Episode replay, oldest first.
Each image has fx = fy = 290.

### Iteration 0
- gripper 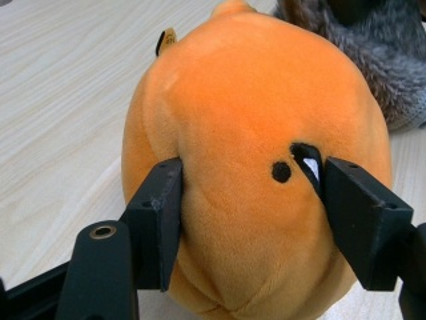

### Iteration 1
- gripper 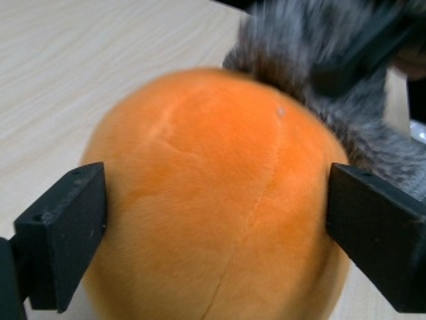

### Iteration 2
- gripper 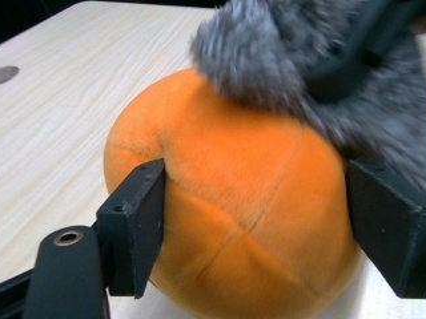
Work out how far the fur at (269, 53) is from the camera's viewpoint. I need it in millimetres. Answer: 76
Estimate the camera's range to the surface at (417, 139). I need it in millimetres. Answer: 87
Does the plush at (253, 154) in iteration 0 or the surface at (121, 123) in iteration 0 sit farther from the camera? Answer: surface at (121, 123) in iteration 0
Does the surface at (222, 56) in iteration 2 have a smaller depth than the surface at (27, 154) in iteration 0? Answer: yes
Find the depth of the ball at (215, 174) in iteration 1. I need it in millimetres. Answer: 87
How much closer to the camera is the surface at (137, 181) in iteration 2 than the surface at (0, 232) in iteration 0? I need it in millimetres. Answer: 83
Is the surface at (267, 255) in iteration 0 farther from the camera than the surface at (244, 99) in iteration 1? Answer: no
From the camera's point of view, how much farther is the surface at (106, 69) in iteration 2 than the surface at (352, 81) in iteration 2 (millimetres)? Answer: 285
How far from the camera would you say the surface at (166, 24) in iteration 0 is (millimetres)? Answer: 325
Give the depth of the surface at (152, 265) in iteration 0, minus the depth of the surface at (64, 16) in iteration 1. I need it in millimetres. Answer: -259
